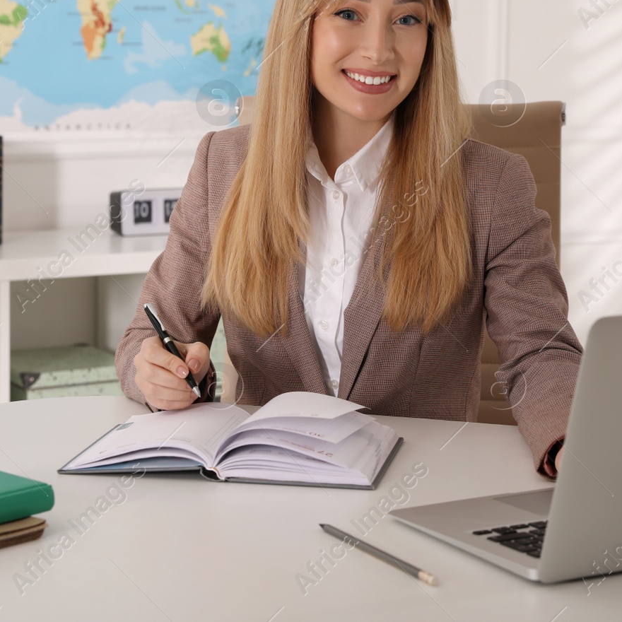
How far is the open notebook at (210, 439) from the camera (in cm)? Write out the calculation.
Edges: (100, 437), (395, 452)
Actual size ≈ 32.9 cm
Size in the image = √((395 - 100)² + (452 - 437)²) = 295 px
Focal length ≈ 1030 px
Distance from the camera = focal length × actual size / size in the image = 1030 × 32.9 / 295 = 114.9 cm
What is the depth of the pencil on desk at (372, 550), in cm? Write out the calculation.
Edges: (320, 524), (438, 583)
Actual size ≈ 11.8 cm
Size in the image = √((438 - 320)² + (583 - 524)²) = 132 px
Distance from the camera = focal length × actual size / size in the image = 1030 × 11.8 / 132 = 92.1 cm
